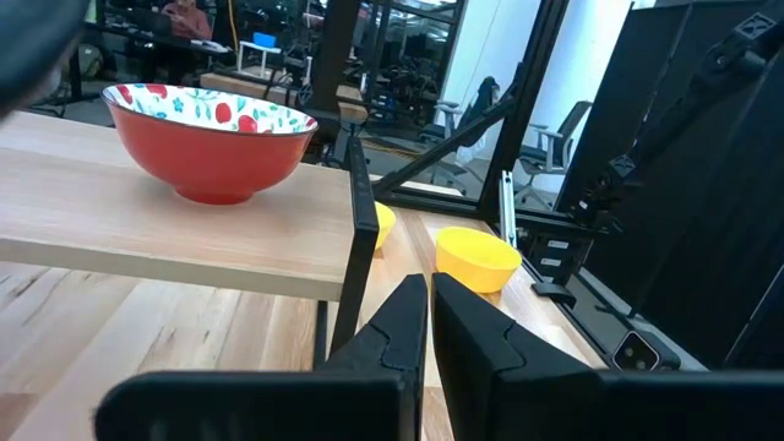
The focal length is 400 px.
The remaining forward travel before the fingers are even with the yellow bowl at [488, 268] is 35.2 cm.
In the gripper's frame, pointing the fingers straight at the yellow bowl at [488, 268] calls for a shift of 10.5 cm to the right and 16.6 cm down.
